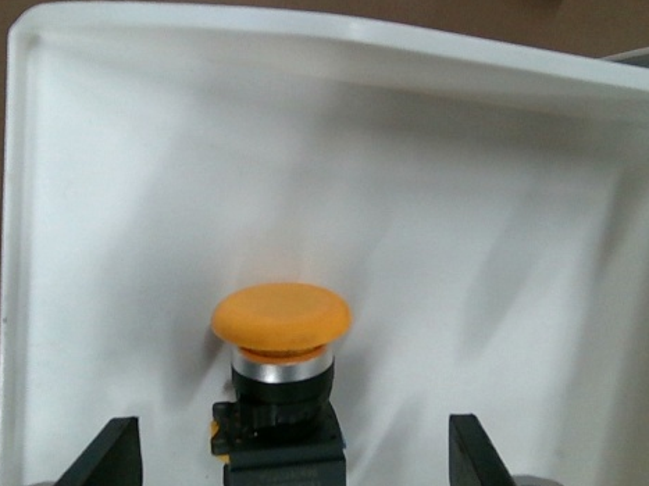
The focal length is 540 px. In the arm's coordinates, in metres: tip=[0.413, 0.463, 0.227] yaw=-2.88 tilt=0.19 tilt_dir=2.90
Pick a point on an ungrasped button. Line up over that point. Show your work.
Ungrasped button: pixel (281, 367)
Going straight down, the gripper lands at: (294, 425)
Gap right in the picture ≈ -0.004 m
Gap up in the picture ≈ 0.028 m
Picture right, in the arm's axes = (cos(yaw), sin(yaw)) = (cos(-2.88), sin(-2.88)) = (-0.966, -0.259)
Picture up, in the arm's axes = (-sin(yaw), cos(yaw)) = (0.259, -0.966)
Move = gap right × picture right + gap up × picture up = -0.004 × (-0.966, -0.259) + 0.028 × (0.259, -0.966) = (0.011, -0.026) m
New position = tip + move = (0.413, 0.463) + (0.011, -0.026) = (0.424, 0.437) m
Length of the move = √(0.011² + (-0.026)²) = 0.028 m
Lined up before the move (within 0.02 m)? 0.028 ≥ 0.02, so no
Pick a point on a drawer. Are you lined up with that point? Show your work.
Drawer: pixel (92, 172)
Going straight down, the gripper lands at: (294, 425)
Gap right in the picture ≈ -0.054 m
Gap up in the picture ≈ 0.079 m
Picture right, in the arm's axes = (cos(yaw), sin(yaw)) = (cos(-2.88), sin(-2.88)) = (-0.966, -0.259)
Picture up, in the arm's axes = (-sin(yaw), cos(yaw)) = (0.259, -0.966)
Move = gap right × picture right + gap up × picture up = -0.054 × (-0.966, -0.259) + 0.079 × (0.259, -0.966) = (0.073, -0.062) m
New position = tip + move = (0.413, 0.463) + (0.073, -0.062) = (0.486, 0.401) m
Length of the move = √(0.073² + (-0.062)²) = 0.096 m
Lined up (within 0.02 m)? 0.096 ≥ 0.02, so no
